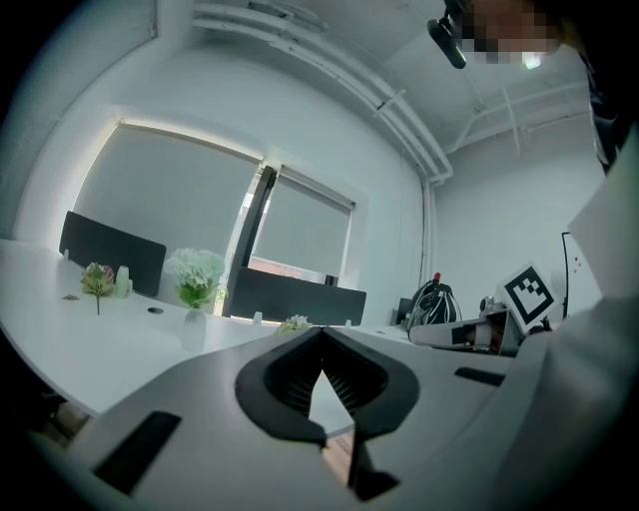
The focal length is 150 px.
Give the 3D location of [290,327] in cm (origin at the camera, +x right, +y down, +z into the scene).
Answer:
(-11.3, 28.5, 55.3)

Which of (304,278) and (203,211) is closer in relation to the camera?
(203,211)

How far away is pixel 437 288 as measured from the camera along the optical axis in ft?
2.876

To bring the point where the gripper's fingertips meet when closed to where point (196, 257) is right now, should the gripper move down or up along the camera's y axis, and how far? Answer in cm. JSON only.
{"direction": "up", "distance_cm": 4.7}

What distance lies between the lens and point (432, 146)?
1263 mm

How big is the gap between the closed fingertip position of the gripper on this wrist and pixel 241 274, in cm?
63.1

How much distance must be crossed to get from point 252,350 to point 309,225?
1051mm

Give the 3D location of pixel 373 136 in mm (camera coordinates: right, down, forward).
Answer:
(588, -1275, 1309)

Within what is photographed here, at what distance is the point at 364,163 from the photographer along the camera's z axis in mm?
1186

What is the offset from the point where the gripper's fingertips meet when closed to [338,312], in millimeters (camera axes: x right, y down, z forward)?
(112, 290, 748)

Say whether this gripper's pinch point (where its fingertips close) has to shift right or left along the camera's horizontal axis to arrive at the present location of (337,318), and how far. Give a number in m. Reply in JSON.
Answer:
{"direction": "right", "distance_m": 0.107}

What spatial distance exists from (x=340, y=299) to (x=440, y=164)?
2262mm

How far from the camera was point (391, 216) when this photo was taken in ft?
4.333

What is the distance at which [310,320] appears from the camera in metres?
0.774

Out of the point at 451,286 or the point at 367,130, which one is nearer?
the point at 367,130

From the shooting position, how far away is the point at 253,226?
0.944 meters

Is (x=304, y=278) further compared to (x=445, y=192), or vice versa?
(x=445, y=192)

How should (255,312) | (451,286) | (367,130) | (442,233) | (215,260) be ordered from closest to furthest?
(215,260) → (255,312) → (367,130) → (451,286) → (442,233)

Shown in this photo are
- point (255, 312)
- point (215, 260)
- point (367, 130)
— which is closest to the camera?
point (215, 260)

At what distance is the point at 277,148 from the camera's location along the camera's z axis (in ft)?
2.661

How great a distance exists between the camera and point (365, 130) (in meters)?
1.255

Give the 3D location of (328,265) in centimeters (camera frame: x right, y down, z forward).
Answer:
(7.9, 8.3, 115.6)

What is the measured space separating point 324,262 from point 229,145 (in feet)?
3.512

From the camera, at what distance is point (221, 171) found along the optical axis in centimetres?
75.7

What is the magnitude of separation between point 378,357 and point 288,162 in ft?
3.721

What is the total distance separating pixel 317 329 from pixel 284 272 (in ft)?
3.235

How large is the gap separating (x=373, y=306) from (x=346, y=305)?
0.377 metres
